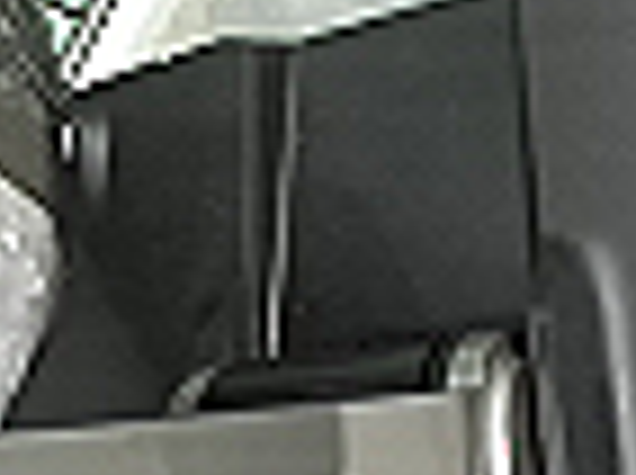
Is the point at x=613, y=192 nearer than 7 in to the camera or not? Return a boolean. false
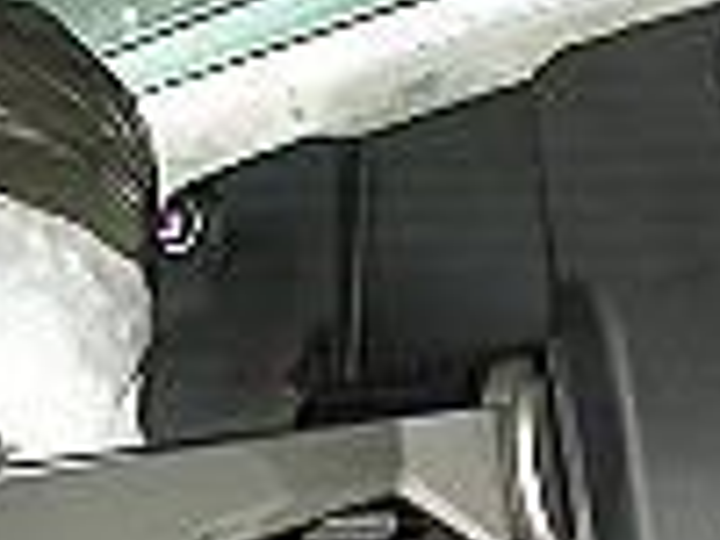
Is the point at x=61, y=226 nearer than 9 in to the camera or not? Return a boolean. false
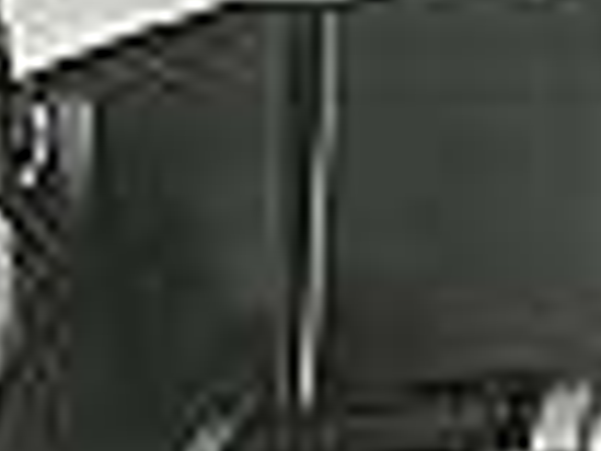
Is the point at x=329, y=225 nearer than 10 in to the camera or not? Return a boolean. false
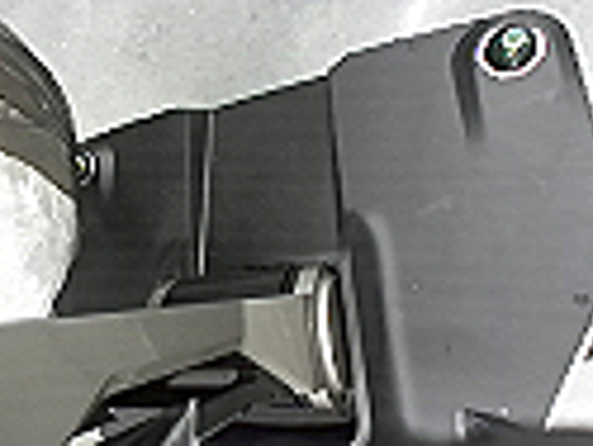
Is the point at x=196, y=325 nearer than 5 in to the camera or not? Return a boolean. false
